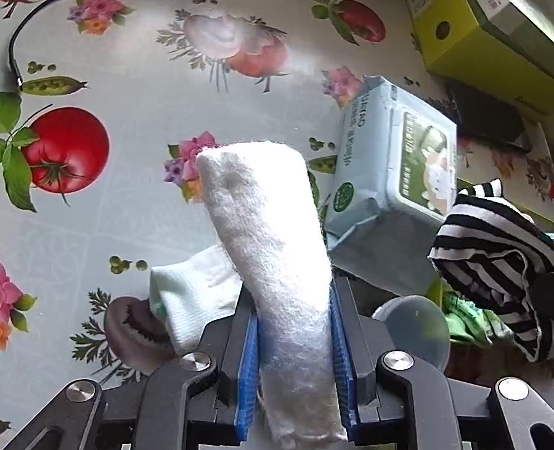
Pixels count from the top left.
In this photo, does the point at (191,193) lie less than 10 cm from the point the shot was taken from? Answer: no
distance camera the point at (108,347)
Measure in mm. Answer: about 222 mm
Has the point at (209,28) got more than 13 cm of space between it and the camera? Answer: yes
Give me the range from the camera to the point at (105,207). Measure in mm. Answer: about 242 mm
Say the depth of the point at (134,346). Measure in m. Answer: about 0.228 m
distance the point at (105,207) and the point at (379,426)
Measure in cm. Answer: about 22.9 cm
